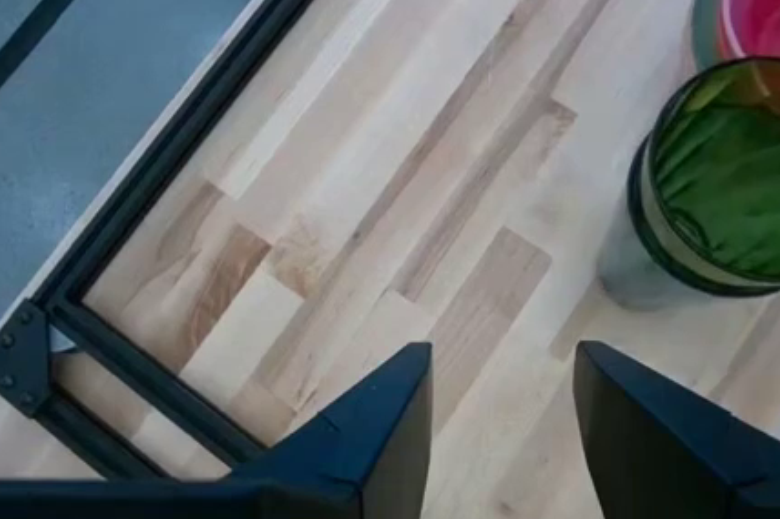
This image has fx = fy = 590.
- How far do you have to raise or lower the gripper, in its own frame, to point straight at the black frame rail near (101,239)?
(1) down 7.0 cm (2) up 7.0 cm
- 1
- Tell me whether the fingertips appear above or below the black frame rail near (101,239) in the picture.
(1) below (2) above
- 1
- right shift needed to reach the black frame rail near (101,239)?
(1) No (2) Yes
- 1
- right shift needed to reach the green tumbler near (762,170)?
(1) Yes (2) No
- 1
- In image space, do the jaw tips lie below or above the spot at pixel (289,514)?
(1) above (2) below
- 1
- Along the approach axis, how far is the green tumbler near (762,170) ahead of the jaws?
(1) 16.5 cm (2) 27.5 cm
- 1
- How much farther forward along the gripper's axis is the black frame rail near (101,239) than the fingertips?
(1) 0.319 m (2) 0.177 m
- 1
